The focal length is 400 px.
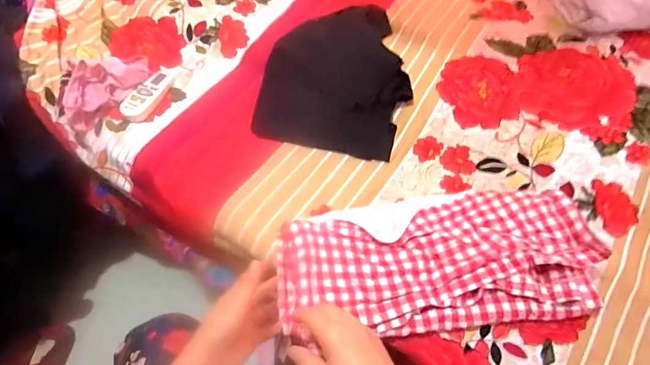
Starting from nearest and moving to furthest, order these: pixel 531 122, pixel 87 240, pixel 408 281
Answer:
pixel 408 281
pixel 531 122
pixel 87 240

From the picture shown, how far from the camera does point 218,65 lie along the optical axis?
0.71 metres

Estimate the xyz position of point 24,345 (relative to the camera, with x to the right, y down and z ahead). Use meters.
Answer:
(-0.665, 0.361, 0.829)

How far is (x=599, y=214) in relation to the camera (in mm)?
596

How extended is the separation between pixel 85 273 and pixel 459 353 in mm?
864

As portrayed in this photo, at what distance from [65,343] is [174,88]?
685 mm

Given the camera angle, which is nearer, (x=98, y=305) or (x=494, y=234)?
(x=494, y=234)

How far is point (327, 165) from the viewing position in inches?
24.47

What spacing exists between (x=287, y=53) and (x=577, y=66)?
501 millimetres

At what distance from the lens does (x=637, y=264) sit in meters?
0.56

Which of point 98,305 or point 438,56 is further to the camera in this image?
point 98,305

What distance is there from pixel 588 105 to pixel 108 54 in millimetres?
826

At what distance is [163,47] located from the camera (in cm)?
72.1

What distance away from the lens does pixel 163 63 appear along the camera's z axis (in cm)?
70.1

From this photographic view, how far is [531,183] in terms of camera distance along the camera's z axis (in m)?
0.62

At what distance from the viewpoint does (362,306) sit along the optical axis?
481 millimetres

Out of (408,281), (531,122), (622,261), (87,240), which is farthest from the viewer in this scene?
(87,240)

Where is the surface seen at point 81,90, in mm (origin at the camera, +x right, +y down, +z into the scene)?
(-386, -144, 626)

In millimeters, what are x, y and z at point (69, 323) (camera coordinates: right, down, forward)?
(-610, 336, 902)

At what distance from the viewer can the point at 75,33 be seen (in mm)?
726

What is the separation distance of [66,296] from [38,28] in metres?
0.58

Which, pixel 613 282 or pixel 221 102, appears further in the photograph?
pixel 221 102

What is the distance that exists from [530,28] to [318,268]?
0.63m
